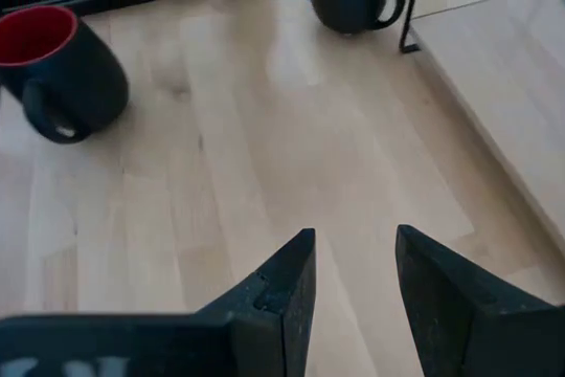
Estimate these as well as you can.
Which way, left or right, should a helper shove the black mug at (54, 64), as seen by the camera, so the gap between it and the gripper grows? left
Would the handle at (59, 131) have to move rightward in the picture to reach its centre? yes
